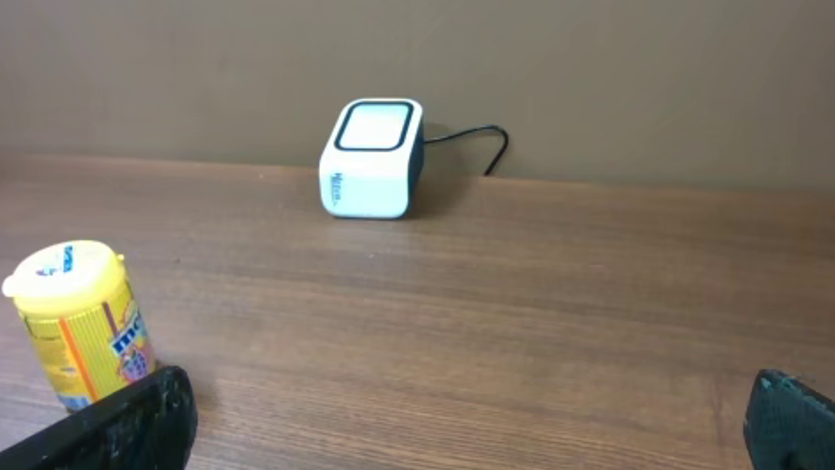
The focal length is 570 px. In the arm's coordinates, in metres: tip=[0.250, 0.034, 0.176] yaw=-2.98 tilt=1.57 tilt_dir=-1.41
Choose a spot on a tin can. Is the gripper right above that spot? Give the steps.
Tin can: pixel (66, 287)
Going straight down, the gripper lands: below the image
Offset right in the image ≈ -0.229 m
Offset up in the image ≈ 0.190 m
Image right, in the arm's axes = (cos(yaw), sin(yaw)) = (cos(-2.98), sin(-2.98)) = (-0.987, -0.161)
Image up, in the arm's axes = (-sin(yaw), cos(yaw)) = (0.161, -0.987)
Move = offset right × image right + offset up × image up = -0.229 × (-0.987, -0.161) + 0.190 × (0.161, -0.987) = (0.257, -0.151) m
Goal = tip + move = (0.250, 0.034) + (0.257, -0.151) = (0.507, -0.117) m
Distance to move = √(0.257² + (-0.151)²) = 0.298 m
Lined up (within 0.02 m)? 0.298 ≥ 0.02, so no
